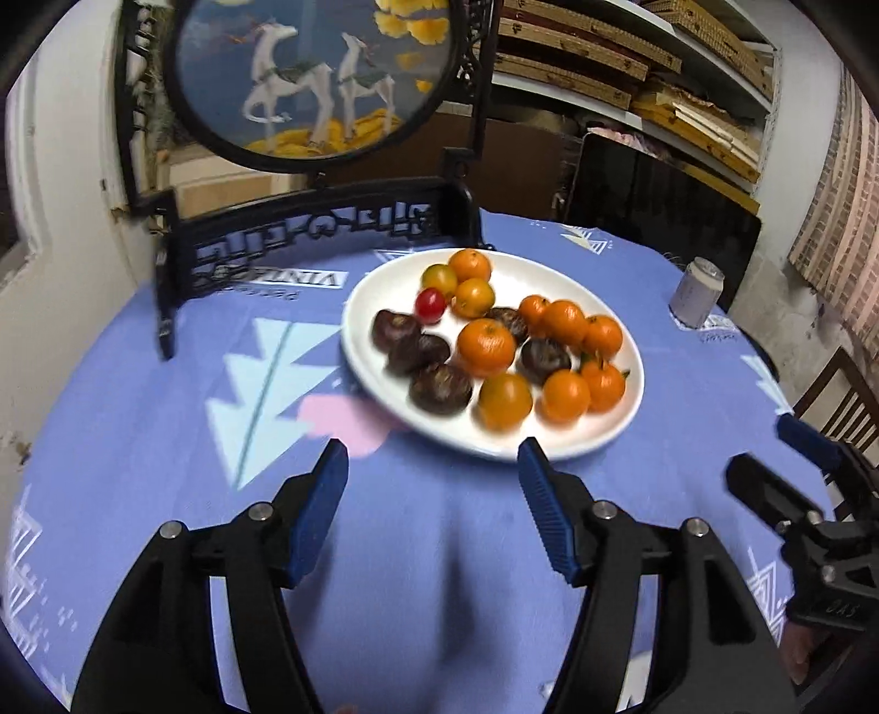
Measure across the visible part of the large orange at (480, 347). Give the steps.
Real span ≈ 4.5 cm
Edges: (457, 354), (514, 339)
Span in the image = √((514 − 457)² + (354 − 339)²) = 59 px
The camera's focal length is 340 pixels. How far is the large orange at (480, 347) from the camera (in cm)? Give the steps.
Depth = focal length × real span / span in the image = 340 × 4.5 / 59 = 25.9 cm
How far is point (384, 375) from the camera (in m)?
0.24
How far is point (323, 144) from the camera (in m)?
0.27
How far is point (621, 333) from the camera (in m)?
0.27
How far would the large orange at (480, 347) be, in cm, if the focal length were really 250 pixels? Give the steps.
Depth = focal length × real span / span in the image = 250 × 4.5 / 59 = 19.1 cm
